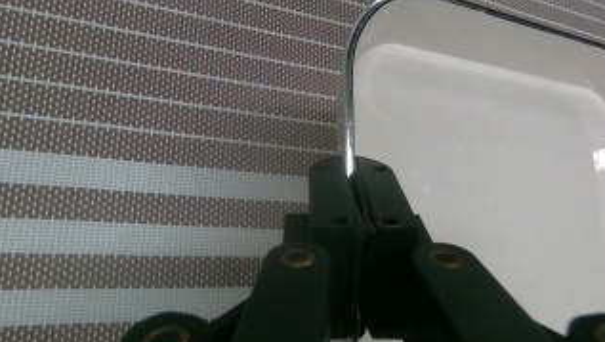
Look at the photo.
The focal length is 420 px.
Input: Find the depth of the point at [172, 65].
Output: Around 16.4 cm.
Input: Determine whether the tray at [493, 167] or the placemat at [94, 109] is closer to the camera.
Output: Closer: the placemat
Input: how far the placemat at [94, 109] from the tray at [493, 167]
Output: About 16.6 cm apart.
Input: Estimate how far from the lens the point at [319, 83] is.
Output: Roughly 18.9 cm from the viewpoint.
